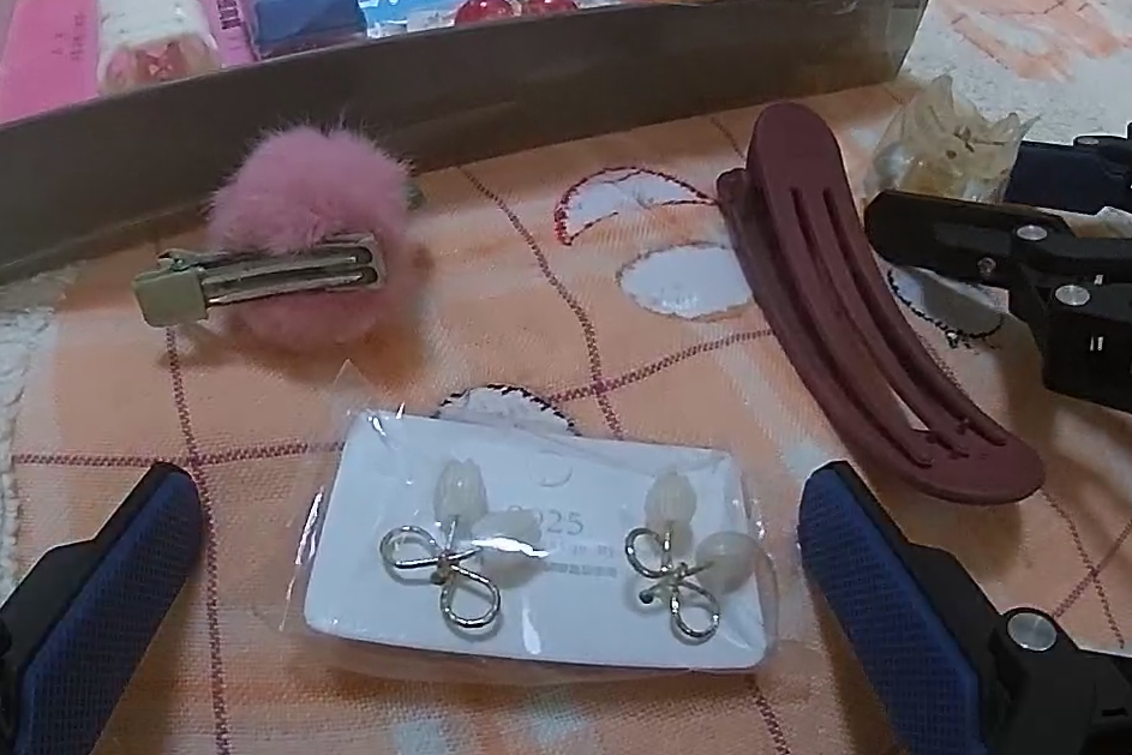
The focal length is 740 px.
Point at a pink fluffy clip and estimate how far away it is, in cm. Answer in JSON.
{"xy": [306, 186], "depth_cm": 11.9}
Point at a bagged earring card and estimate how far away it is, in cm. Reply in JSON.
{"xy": [460, 549], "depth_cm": 9.5}
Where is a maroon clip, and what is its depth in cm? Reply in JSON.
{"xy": [846, 337], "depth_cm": 13.6}
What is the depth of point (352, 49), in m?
0.14
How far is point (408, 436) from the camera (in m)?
0.11
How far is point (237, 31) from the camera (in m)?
0.21
